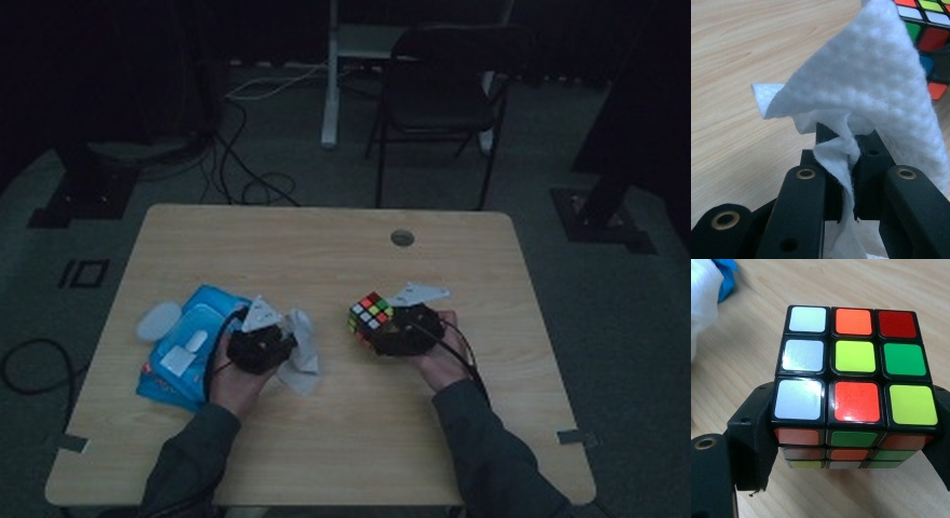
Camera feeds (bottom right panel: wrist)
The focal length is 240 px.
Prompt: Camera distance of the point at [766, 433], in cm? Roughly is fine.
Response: ~7cm

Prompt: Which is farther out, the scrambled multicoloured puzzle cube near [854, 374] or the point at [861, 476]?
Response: the point at [861, 476]

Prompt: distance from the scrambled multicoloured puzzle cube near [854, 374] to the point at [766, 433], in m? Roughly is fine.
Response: ~0.03m

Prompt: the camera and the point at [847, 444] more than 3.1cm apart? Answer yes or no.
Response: yes

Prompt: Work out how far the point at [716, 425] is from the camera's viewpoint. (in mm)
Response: ~173mm

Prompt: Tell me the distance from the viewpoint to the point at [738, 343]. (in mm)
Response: ~217mm

